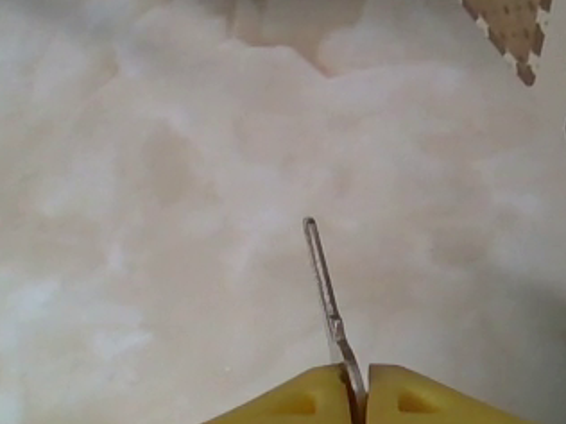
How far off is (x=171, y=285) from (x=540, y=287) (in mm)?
80

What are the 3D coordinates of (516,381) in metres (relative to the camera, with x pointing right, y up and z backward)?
(0.042, -0.031, -0.127)

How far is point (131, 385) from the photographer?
157 mm

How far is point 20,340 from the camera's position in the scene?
17.3 cm

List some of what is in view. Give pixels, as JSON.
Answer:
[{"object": "key", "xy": [328, 297]}]

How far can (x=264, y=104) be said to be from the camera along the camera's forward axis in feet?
0.570

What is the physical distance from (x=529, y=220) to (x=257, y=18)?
92 mm

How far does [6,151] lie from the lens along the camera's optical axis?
0.661 ft

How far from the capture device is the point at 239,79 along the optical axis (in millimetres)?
180

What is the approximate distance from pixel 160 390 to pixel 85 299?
32 mm

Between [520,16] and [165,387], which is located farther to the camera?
[165,387]

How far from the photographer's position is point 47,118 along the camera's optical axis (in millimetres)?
201

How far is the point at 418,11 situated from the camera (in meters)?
0.167

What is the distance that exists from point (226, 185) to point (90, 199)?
3.8 cm

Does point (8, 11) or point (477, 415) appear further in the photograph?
point (8, 11)

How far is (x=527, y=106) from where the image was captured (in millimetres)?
147

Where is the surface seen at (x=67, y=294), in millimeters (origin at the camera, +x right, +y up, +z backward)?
(-50, -19, -173)
